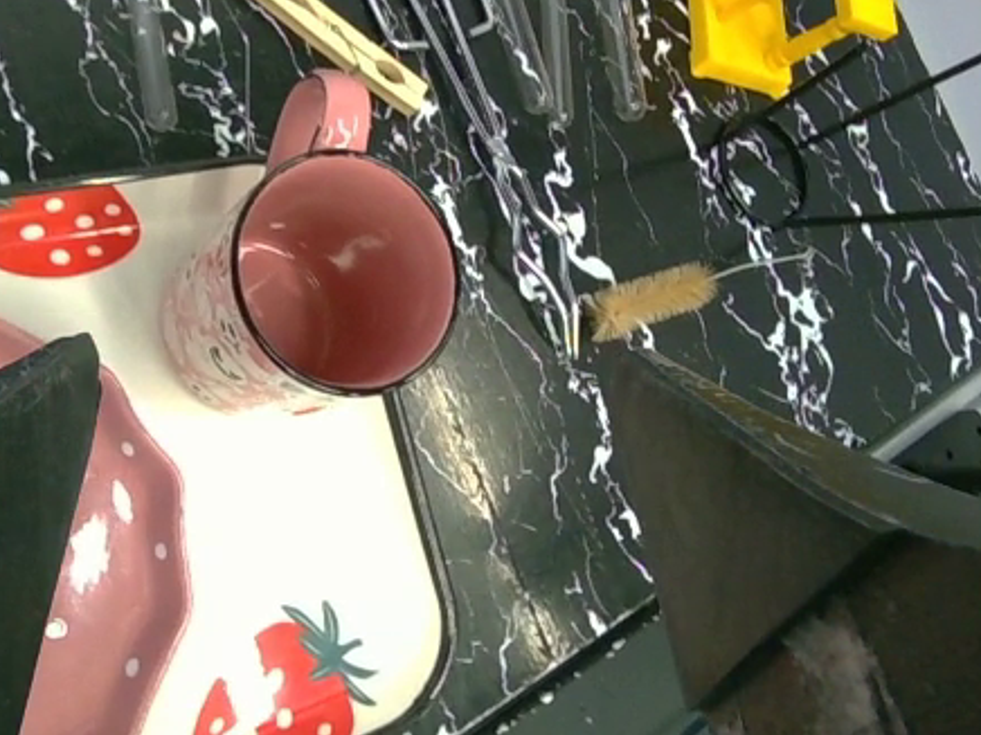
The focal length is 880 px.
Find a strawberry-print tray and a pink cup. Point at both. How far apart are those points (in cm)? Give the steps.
Strawberry-print tray: at (309, 632), depth ≈ 38.3 cm
Pink cup: at (318, 297), depth ≈ 40.9 cm
Difference across the image ≈ 14.6 cm
Depth difference = 40.9 - 38.3 = 2.6 cm
Distance = sqrt(difference across the image^2 + depth difference^2) = sqrt(14.6^2 + 2.6^2) = 14.8 cm
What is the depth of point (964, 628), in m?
0.063
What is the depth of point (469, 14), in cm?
50.7
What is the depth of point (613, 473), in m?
0.474
